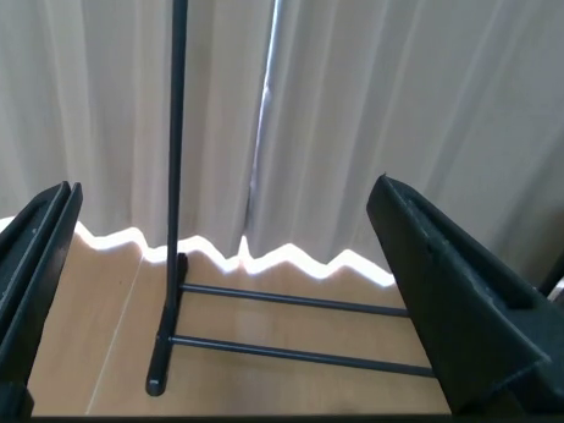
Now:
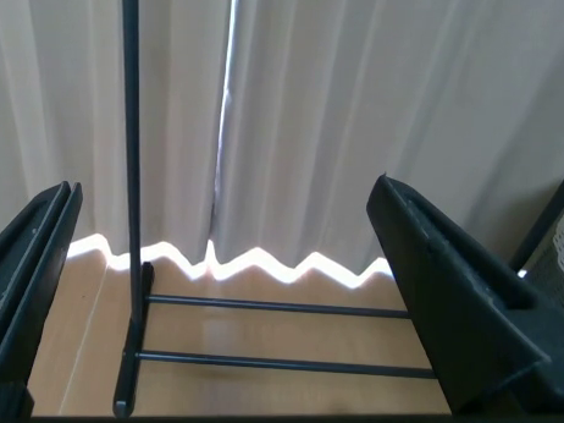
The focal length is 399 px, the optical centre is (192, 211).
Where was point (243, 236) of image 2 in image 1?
[277, 232]
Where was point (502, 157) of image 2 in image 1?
[546, 161]
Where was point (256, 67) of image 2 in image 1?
[296, 67]
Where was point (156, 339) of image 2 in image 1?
[188, 325]
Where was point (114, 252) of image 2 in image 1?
[149, 245]
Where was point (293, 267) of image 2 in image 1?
[326, 263]
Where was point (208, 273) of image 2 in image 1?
[240, 266]
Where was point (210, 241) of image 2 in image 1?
[244, 236]
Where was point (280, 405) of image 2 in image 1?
[306, 395]
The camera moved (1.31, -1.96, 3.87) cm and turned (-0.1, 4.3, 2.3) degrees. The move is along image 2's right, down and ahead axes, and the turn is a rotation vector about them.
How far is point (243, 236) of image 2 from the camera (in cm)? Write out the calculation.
Same point in image 1: (277, 232)
Lens distortion: small
With the camera's turn undone = (277, 232) rotated by (0.1, -4.3, -2.3) degrees = (247, 228)
Parallax in y = 228 - 236 = -8 px, too small to triangulate
Depth ≈ 104.9 cm
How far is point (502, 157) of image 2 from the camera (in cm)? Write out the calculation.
Same point in image 1: (546, 161)
Lens distortion: too large to triangulate
Depth ≈ 86.4 cm
